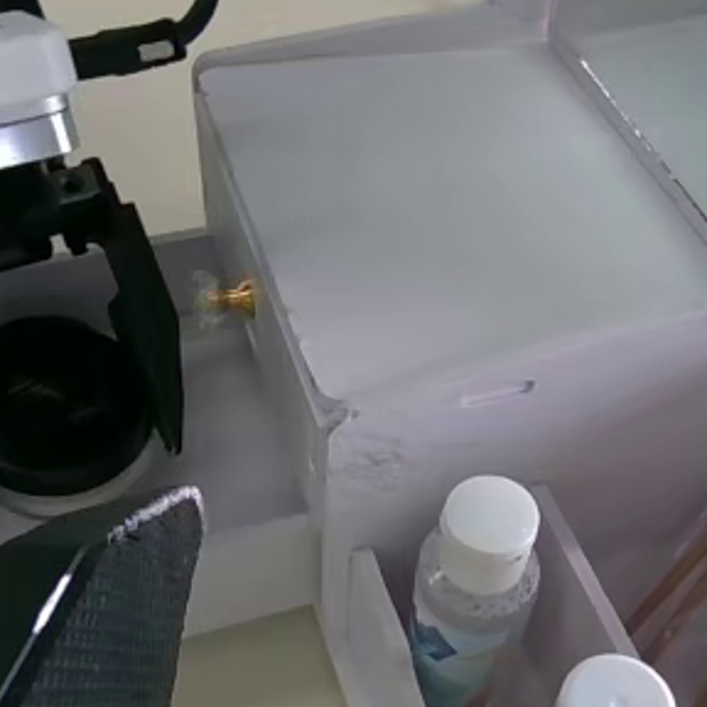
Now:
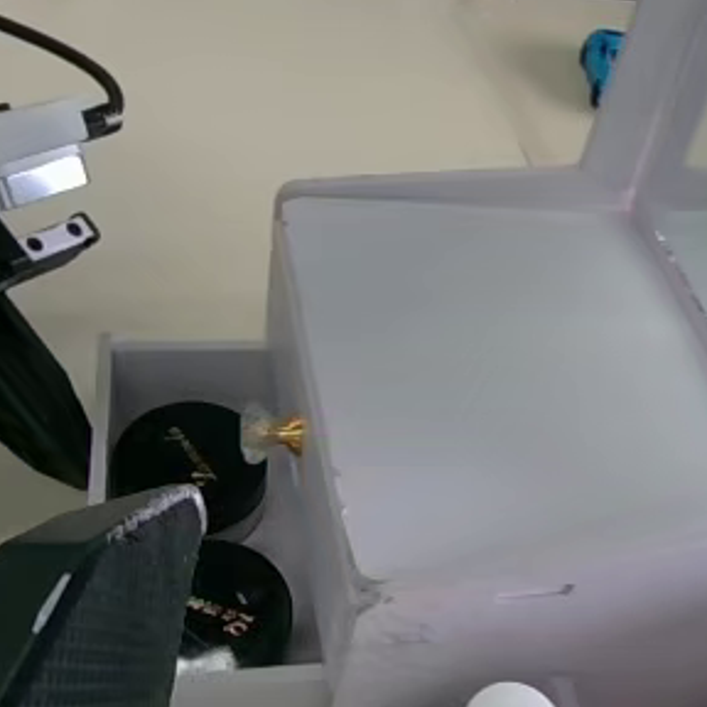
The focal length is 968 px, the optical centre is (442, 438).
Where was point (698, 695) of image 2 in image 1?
[675, 494]
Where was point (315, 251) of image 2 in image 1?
[238, 115]
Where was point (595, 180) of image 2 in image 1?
[506, 13]
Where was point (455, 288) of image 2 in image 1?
[381, 132]
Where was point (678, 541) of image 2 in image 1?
[629, 326]
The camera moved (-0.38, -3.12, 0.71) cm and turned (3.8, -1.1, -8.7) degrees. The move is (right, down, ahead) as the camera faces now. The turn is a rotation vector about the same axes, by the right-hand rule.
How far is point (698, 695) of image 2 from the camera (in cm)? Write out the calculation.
Same point in image 1: (675, 494)
Lens distortion: small
Corrected for the turn = (675, 494) rotated by (-3.8, 1.1, 8.7) degrees = (680, 595)
Disparity in y = 595 - 695 = -100 px
Pixels from centre = 595 - 438 = 157 px
Depth = (focal length × move down - pixels from centre × move ahead) / disparity = (968 × (-3.12) - 157 × 0.71) / (-100) = (-3020.16 - 111.47) / (-100) = -3131.63 / (-100) = 31.3 cm
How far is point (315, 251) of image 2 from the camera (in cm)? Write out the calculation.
Same point in image 1: (238, 115)
Lens distortion: small
Corrected for the turn = (238, 115) rotated by (-3.8, 1.1, 8.7) degrees = (306, 161)
Disparity in y = 161 - 251 = -90 px
Pixels from centre = 161 - 438 = -277 px
Depth = (focal length × move down - pixels from centre × move ahead) / disparity = (968 × (-3.12) - (-277) × 0.71) / (-90) = (-3020.16 - (-196.67)) / (-90) = -2823.49 / (-90) = 31.4 cm
